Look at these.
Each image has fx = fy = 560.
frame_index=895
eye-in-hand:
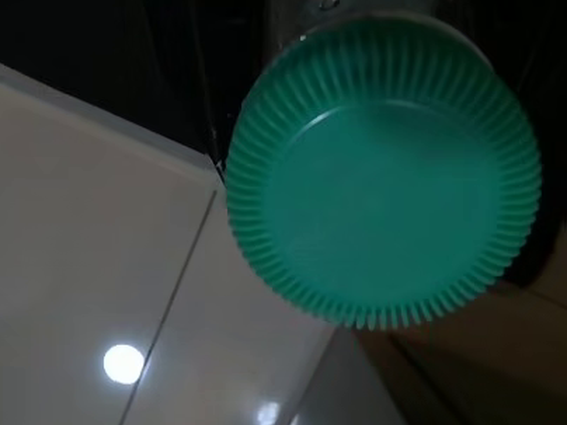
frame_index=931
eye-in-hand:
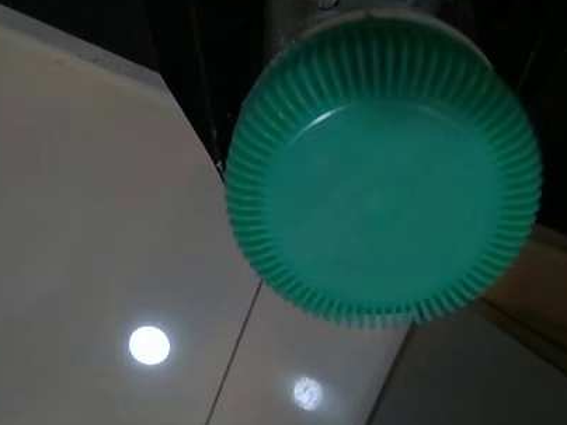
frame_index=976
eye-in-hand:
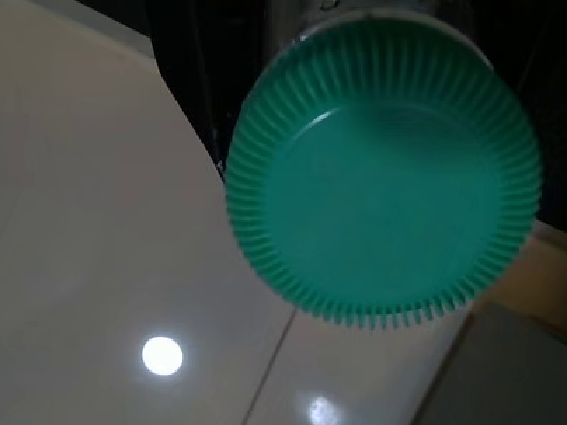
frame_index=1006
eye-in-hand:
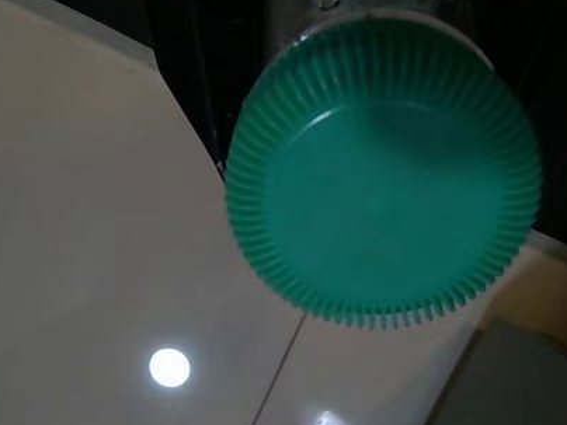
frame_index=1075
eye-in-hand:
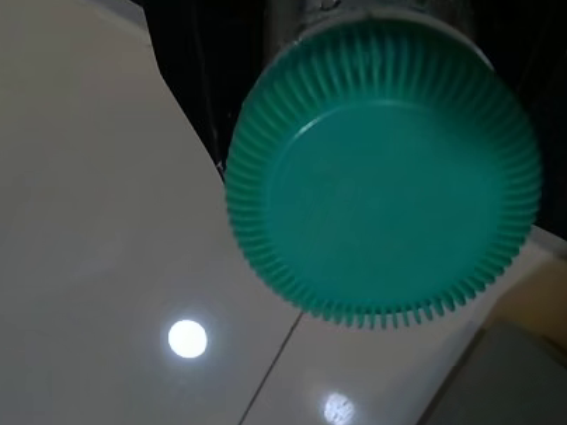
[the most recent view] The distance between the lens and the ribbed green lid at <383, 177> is 0.06 meters.
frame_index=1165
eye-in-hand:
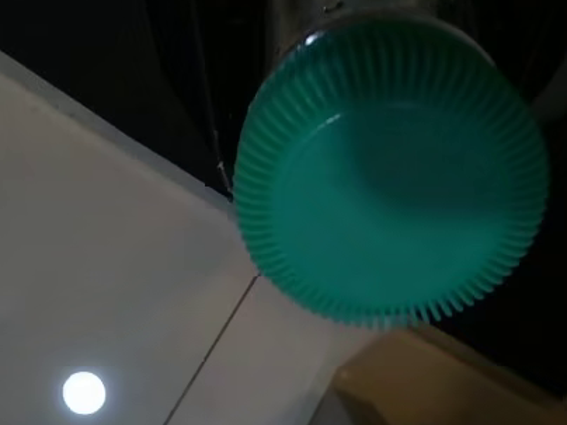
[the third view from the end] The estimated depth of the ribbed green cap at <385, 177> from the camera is 0.06 meters.
